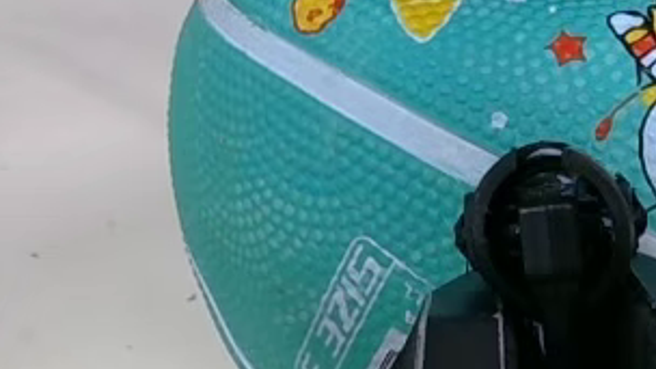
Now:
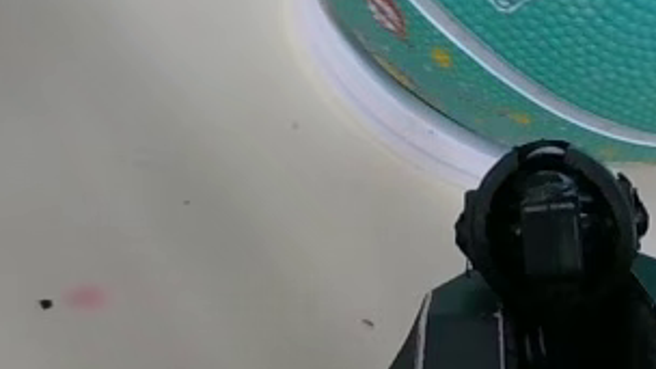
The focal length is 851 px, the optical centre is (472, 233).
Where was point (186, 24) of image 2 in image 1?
out of view
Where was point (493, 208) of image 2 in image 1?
on the gripper
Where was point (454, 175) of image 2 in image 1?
out of view
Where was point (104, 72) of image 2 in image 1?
out of view
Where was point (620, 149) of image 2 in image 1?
out of view
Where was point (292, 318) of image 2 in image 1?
out of view
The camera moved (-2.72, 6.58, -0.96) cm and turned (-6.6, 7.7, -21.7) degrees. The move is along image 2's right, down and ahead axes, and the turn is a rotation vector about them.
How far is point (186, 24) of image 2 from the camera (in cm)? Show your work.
In image 1: out of view, so can't triangulate
Estimated depth: about 19.7 cm
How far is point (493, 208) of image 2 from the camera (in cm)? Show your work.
In image 1: it moves with the camera, so can't triangulate
Estimated depth: about 8.9 cm
